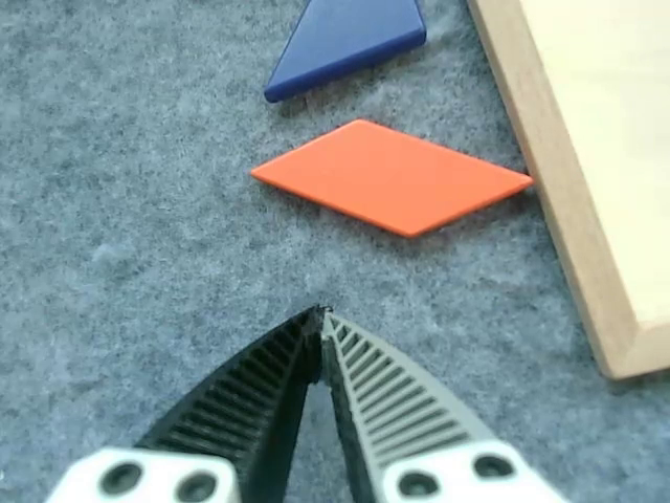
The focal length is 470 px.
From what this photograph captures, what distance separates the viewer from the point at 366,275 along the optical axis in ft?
0.44

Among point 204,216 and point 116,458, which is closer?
point 116,458

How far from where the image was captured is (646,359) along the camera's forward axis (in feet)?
0.37

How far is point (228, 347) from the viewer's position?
13.8cm

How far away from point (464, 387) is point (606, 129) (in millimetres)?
76

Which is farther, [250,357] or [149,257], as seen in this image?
[149,257]

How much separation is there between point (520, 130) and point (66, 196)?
5.29 inches

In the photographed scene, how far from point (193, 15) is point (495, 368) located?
136 mm

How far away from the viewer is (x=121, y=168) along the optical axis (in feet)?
0.48

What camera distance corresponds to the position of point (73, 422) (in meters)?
0.14

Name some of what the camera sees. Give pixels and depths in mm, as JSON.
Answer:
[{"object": "dark blue triangle", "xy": [351, 36], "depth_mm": 128}, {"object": "orange parallelogram", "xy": [393, 176], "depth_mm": 123}]

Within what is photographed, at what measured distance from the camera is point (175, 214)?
0.14 meters

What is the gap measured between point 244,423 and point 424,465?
3.4cm

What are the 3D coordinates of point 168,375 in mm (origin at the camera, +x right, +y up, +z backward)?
(-49, -37, -141)

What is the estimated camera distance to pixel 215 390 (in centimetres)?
9.5

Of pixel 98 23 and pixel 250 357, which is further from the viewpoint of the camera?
pixel 98 23

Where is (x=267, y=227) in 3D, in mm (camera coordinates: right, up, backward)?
(-20, 7, -138)

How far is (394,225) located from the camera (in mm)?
123
